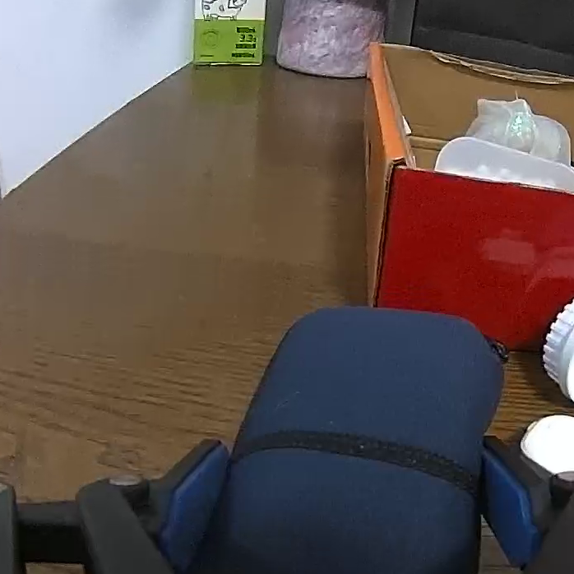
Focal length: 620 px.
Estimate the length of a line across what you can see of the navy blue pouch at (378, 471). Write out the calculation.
True size ≈ 5.6 cm
Edge pixels: (232, 453), (478, 484)
Apparent size = √((478 − 232)² + (484 − 453)²) = 248 px
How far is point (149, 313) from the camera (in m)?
0.236
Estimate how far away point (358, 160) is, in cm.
39.0
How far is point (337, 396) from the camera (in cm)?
14.3
